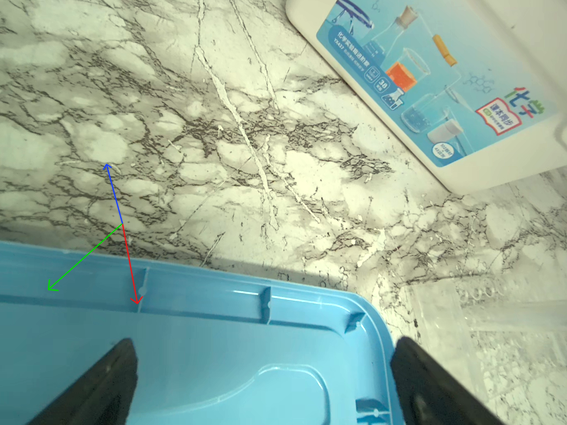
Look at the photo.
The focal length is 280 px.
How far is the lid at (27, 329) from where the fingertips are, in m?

0.113 m

